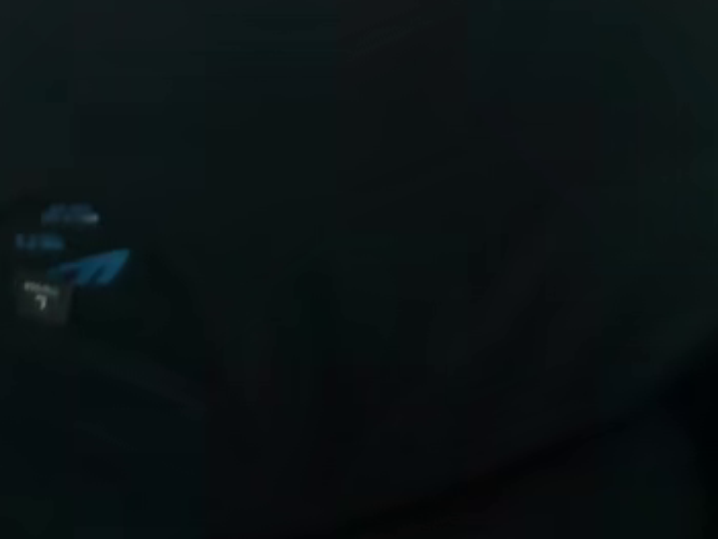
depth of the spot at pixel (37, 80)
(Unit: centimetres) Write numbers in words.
Forty-one centimetres

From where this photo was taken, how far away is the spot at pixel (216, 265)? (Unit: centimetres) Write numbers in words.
Thirty-four centimetres

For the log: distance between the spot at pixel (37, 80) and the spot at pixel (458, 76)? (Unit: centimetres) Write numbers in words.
Fifteen centimetres

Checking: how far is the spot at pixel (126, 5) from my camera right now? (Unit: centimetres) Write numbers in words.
Forty-one centimetres

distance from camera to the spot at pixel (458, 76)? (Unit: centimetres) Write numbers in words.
Thirty-three centimetres

